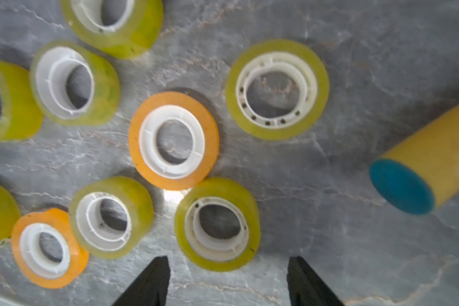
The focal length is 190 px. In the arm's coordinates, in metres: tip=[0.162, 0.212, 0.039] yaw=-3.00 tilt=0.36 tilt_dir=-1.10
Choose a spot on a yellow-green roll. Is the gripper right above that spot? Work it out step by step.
Yellow-green roll: pixel (218, 225)
Going straight down, the gripper lands at: (230, 249)
Gap right in the image ≈ -0.009 m
Gap up in the image ≈ 0.007 m
Image right, in the arm's axes = (cos(yaw), sin(yaw)) = (cos(-3.00), sin(-3.00)) = (-0.990, -0.141)
Image up, in the arm's axes = (-sin(yaw), cos(yaw)) = (0.141, -0.990)
Move = gap right × image right + gap up × image up = -0.009 × (-0.990, -0.141) + 0.007 × (0.141, -0.990) = (0.010, -0.006) m
Target = tip + move = (0.162, 0.212) + (0.010, -0.006) = (0.172, 0.206) m
Distance to move = √(0.010² + (-0.006)²) = 0.012 m
Lined up (within 0.02 m)? 0.012 < 0.02, so yes
